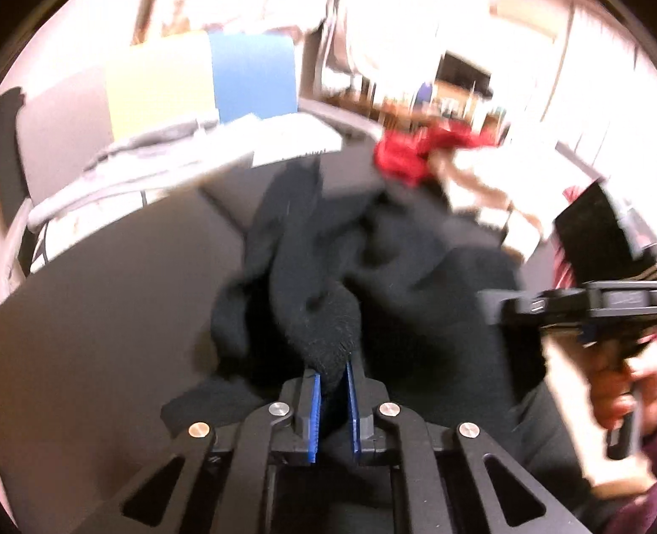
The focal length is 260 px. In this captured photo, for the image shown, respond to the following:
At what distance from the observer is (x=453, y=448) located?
5.6cm

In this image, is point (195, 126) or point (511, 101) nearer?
point (195, 126)

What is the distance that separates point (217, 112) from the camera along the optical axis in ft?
2.493

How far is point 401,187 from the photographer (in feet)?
1.548

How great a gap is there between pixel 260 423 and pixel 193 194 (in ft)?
1.362

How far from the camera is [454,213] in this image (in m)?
0.421

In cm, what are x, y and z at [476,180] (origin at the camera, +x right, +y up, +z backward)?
(26.0, 15.8, -39.1)

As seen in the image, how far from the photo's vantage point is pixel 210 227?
0.330 m

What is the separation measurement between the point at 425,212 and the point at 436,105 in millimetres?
1832

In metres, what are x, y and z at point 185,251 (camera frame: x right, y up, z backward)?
(-0.179, 0.022, -0.292)

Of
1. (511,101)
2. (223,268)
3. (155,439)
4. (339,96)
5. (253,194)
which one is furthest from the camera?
(511,101)

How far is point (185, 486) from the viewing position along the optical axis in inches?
1.51

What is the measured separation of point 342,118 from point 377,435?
3.224 ft

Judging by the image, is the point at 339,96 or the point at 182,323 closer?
the point at 182,323

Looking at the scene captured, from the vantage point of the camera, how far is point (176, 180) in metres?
0.571

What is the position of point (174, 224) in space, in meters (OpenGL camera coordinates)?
(-0.222, 0.065, -0.327)

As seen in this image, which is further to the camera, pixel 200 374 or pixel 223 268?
pixel 223 268

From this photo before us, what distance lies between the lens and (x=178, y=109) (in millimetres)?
658

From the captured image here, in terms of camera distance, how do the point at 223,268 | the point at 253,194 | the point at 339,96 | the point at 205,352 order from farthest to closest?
the point at 339,96 → the point at 253,194 → the point at 223,268 → the point at 205,352

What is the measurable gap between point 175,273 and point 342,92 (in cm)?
136.5

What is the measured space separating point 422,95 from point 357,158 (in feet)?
5.366

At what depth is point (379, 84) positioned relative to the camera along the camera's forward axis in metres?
1.231

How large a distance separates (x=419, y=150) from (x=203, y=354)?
0.510 meters
